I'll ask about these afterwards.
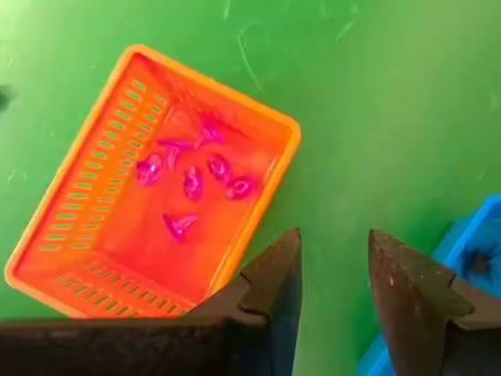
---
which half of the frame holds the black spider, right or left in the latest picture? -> Right
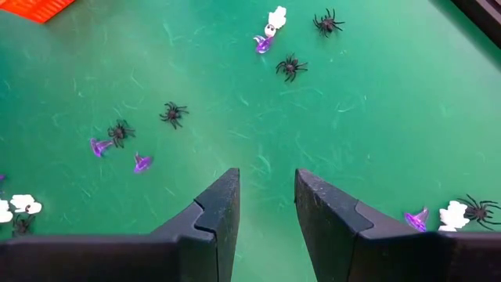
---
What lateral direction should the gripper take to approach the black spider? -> Right
